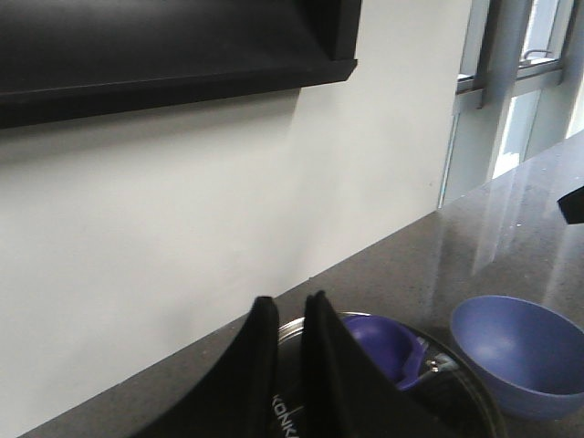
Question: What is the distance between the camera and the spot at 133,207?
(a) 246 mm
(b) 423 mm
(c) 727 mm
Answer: (b) 423 mm

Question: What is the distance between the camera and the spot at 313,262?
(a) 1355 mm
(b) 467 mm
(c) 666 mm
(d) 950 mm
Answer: (c) 666 mm

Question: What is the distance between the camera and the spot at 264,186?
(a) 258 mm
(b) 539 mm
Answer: (b) 539 mm

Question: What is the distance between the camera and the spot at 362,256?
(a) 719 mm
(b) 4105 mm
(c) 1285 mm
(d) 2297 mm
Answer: (a) 719 mm

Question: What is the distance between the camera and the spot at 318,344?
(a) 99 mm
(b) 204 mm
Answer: (a) 99 mm

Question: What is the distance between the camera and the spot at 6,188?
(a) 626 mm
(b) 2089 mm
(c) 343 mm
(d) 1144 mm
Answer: (c) 343 mm

